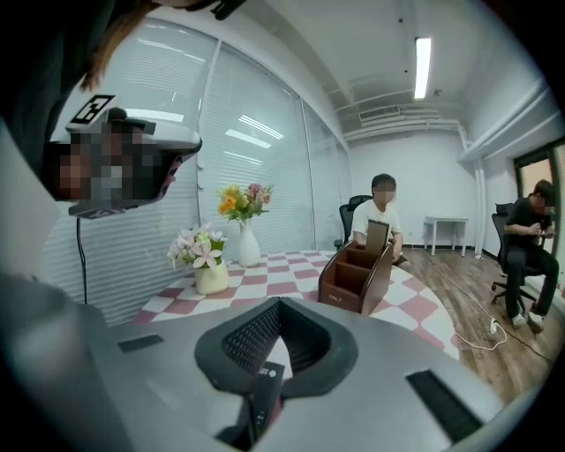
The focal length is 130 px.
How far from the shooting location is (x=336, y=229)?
1977mm

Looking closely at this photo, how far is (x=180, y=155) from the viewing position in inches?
5.65

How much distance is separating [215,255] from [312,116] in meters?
2.052

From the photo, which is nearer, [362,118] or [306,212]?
[306,212]

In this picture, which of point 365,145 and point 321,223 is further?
point 365,145

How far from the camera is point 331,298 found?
0.778 ft

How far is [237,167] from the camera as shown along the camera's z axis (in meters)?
0.691

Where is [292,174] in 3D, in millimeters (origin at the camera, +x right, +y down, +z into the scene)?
(86, -492, 1097)

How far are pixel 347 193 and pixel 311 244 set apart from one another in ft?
5.970

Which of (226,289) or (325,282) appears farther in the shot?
(226,289)

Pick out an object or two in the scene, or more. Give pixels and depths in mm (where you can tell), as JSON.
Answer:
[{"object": "organizer", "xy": [357, 274], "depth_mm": 235}, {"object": "remote", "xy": [261, 388]}]

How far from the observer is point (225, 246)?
2.149ft

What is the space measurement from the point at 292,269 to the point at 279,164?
0.820 m

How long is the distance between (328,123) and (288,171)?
5.492ft

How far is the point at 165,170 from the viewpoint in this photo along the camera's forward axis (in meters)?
0.140

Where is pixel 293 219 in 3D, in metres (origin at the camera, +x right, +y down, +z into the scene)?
(0.092, -0.100, 1.125)

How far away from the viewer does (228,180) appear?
0.655m

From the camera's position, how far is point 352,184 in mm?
2951
